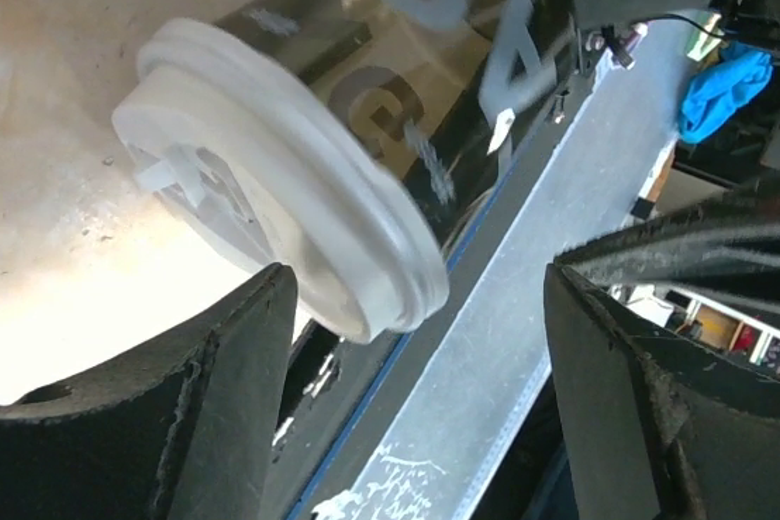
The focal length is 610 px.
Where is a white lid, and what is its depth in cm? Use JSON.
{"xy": [252, 161], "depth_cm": 10.9}
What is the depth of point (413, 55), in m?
0.12
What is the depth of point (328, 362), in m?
0.30
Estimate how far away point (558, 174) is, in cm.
47.4
